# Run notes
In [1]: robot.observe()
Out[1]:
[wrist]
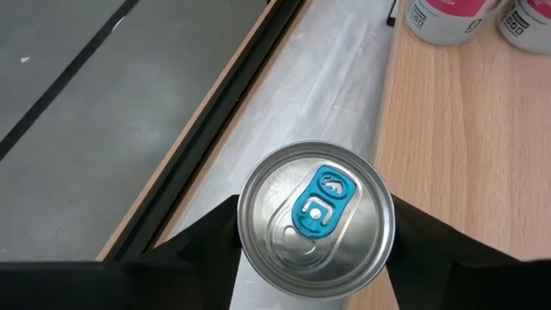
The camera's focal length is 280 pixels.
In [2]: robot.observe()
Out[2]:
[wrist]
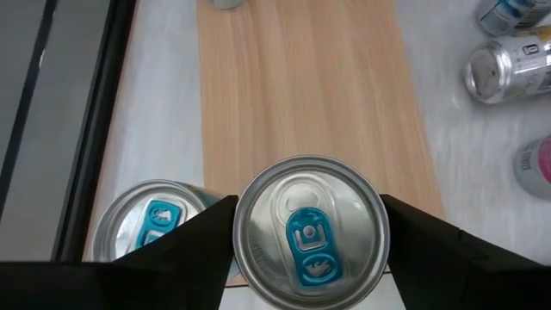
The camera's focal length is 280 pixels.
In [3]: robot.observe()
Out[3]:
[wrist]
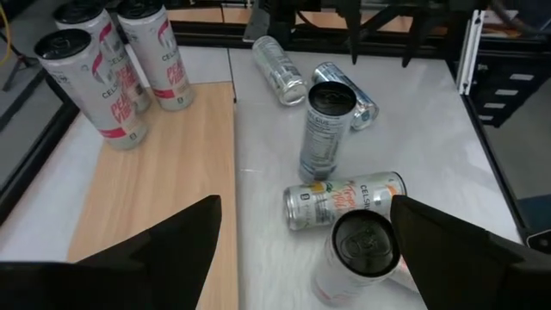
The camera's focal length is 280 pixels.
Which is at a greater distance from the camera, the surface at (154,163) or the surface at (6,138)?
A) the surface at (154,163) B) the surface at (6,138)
B

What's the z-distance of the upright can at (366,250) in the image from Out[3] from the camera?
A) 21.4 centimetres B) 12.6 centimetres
A

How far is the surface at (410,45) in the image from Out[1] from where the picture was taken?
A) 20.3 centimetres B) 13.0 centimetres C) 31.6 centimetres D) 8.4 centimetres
A

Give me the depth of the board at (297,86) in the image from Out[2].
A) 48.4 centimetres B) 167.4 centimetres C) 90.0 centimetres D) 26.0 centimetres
D

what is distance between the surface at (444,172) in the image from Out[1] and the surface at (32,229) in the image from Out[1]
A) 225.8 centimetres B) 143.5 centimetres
B

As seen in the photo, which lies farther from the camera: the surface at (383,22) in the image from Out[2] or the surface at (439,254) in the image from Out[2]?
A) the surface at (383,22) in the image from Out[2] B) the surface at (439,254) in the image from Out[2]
A

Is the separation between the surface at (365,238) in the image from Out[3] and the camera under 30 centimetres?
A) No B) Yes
B

